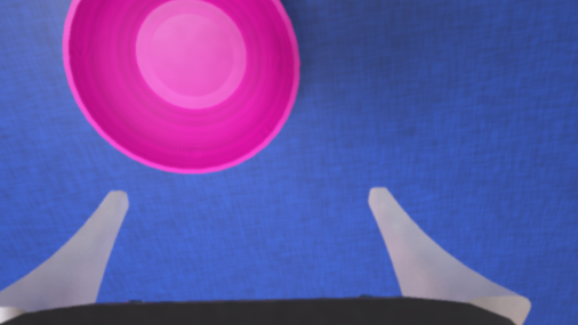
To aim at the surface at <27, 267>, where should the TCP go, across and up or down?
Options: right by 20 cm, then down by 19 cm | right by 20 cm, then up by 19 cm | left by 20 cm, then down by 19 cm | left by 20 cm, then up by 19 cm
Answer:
left by 20 cm, then down by 19 cm
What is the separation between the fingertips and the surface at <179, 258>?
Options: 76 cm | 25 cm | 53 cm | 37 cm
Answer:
25 cm
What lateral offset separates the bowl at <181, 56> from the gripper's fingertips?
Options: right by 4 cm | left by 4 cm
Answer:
left by 4 cm
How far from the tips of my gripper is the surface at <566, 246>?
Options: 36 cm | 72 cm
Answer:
36 cm
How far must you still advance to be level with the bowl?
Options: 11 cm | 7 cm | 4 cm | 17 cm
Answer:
17 cm
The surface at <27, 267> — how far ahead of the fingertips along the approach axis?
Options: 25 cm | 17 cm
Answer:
17 cm
